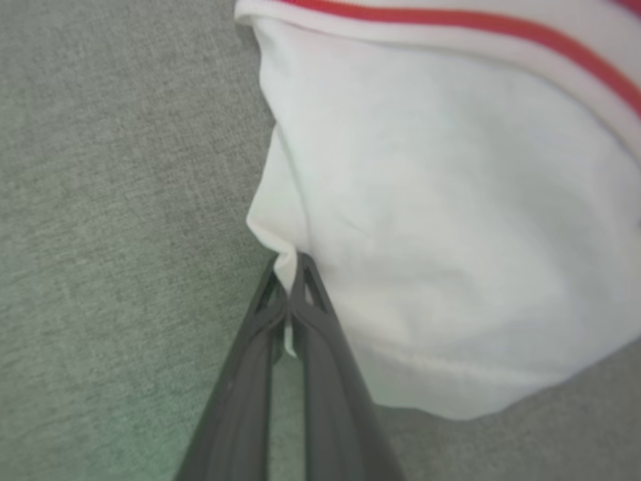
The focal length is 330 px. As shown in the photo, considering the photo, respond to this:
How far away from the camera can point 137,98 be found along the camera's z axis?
0.331 feet

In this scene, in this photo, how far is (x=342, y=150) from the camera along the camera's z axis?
10.6cm

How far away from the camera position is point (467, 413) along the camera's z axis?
101 millimetres

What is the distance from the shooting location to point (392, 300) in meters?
0.100

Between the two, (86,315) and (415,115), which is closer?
(86,315)

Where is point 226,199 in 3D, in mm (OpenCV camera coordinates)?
(-29, -13, 99)

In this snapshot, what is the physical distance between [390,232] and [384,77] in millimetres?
53

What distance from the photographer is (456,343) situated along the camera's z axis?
0.100 meters

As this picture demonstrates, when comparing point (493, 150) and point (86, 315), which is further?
point (493, 150)

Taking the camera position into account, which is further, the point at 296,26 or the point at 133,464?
the point at 296,26

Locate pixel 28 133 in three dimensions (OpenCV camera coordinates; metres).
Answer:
(-0.097, -0.036, 0.097)

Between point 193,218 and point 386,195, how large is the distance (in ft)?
0.199

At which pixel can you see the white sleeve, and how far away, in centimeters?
[459,221], 10.7 centimeters

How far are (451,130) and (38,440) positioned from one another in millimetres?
164

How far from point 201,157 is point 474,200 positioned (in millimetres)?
88

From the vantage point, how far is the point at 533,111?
114 millimetres

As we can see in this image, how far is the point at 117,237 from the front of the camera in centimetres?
9.4

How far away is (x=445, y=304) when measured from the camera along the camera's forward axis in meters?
0.101
